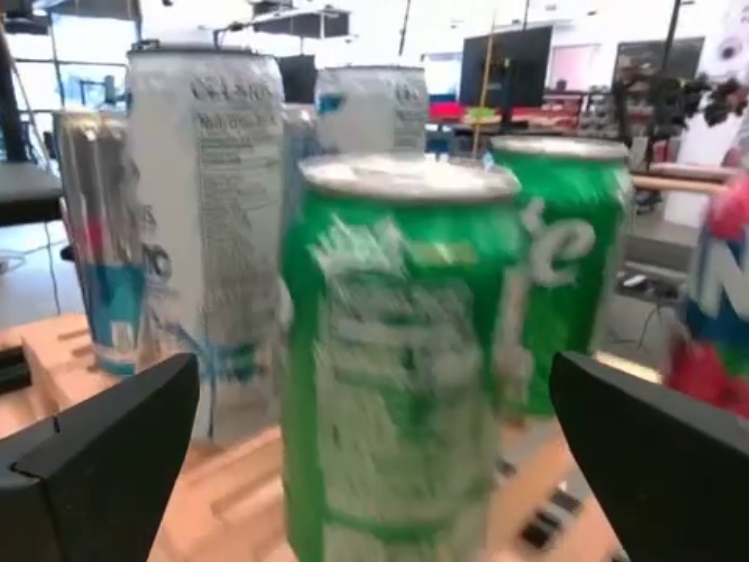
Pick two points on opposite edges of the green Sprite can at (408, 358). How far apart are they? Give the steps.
Real size ~ 5.1 cm
Edge pixels: (288, 357), (491, 359)
Size in the image = sqrt((491 - 288)**2 + (359 - 357)**2) = 203 px
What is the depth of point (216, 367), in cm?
19.9
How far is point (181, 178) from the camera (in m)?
0.173
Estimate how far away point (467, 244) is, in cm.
11.1
